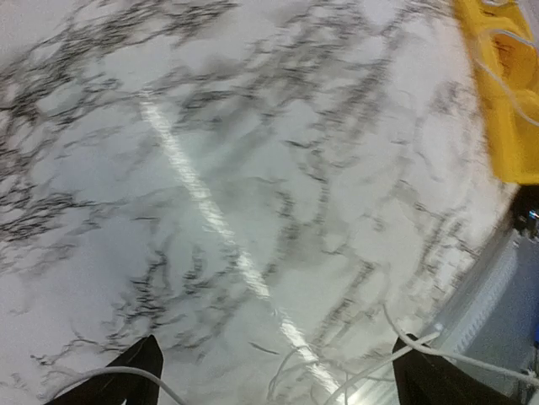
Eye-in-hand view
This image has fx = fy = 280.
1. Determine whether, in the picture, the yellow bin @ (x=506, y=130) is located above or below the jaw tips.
above
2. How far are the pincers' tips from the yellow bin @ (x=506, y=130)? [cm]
41 cm
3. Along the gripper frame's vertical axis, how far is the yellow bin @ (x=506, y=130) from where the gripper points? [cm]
up: 6 cm
